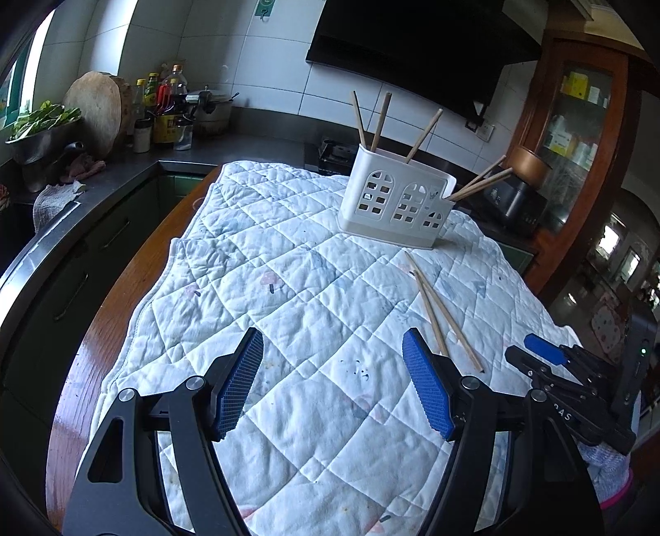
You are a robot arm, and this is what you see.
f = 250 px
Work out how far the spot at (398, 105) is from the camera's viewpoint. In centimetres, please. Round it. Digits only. 99
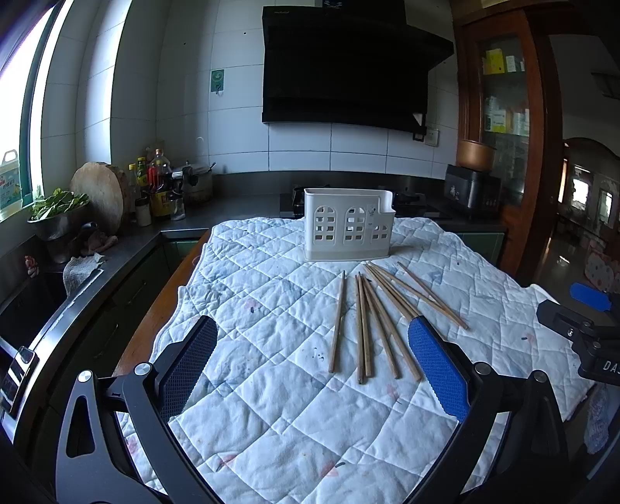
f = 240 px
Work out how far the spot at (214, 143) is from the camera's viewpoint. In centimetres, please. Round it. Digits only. 109
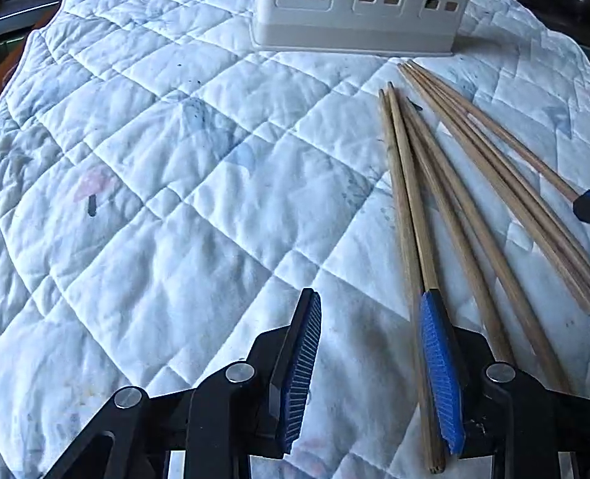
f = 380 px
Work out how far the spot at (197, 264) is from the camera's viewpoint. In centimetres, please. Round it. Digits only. 17
